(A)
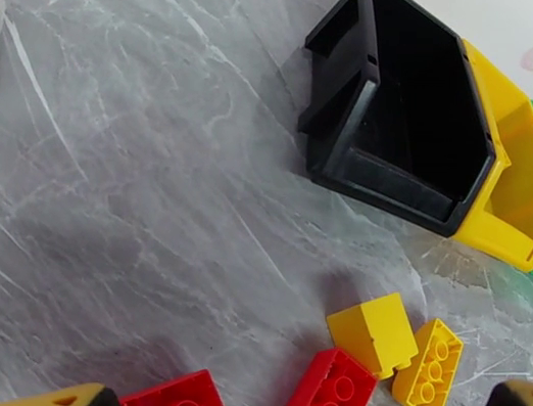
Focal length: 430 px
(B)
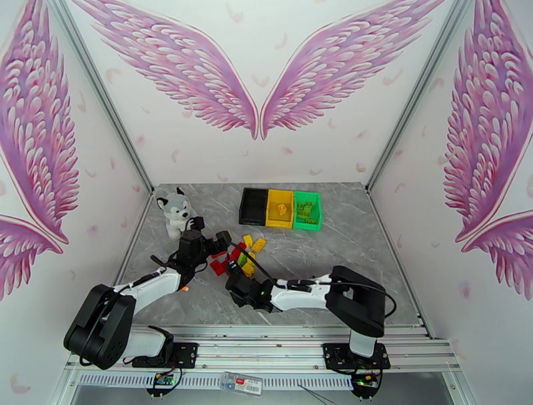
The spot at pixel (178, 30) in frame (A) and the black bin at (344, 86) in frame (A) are 124 mm apart.
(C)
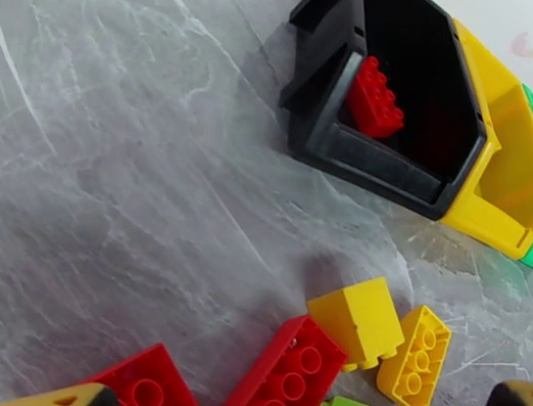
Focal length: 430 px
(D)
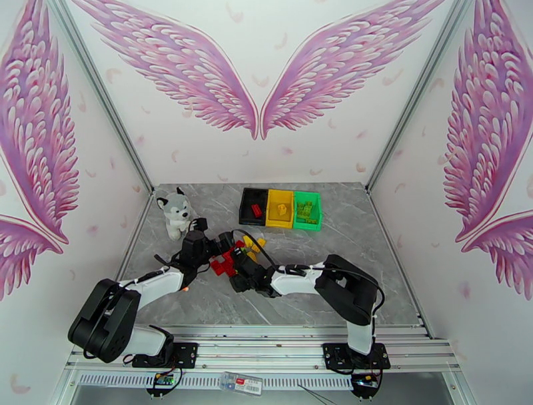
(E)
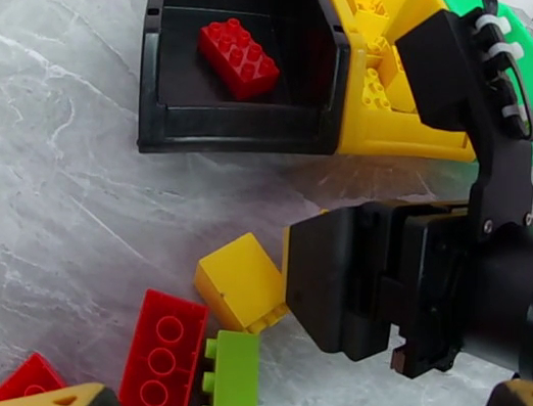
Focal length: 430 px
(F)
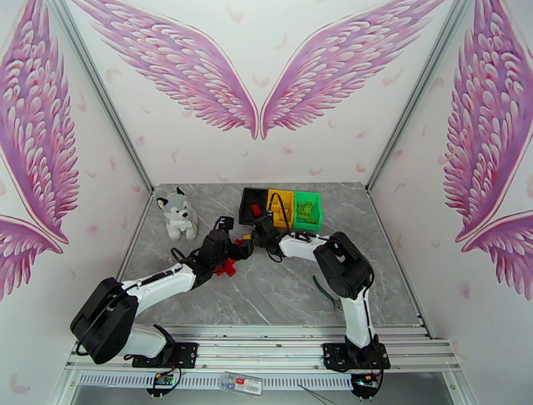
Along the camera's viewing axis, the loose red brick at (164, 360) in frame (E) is 187 mm out.
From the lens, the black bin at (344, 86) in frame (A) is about 243 mm away.
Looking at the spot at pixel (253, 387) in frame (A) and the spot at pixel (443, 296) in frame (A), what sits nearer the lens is the spot at pixel (253, 387) in frame (A).
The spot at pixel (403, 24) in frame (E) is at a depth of 364 mm.
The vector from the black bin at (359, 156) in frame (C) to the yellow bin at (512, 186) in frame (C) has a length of 203 mm.
